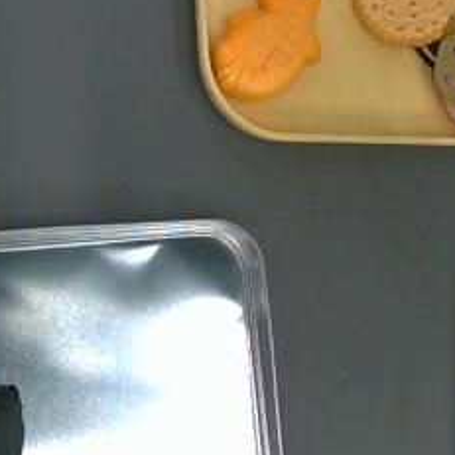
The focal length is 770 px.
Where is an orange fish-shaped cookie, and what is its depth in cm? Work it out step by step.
Pixel: (268, 42)
Endpoints: (233, 15), (302, 67)
Size in pixels = sqrt((302 - 233)^2 + (67 - 15)^2) = 86 px
Physical size ≈ 3.6 cm
Distance = focal length * physical size / size in pixels = 770 * 3.6 / 86 = 32.2 cm
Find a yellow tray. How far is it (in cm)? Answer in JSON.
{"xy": [369, 91], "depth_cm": 35.1}
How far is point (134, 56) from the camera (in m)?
0.315
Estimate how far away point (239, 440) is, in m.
0.328
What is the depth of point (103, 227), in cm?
30.6
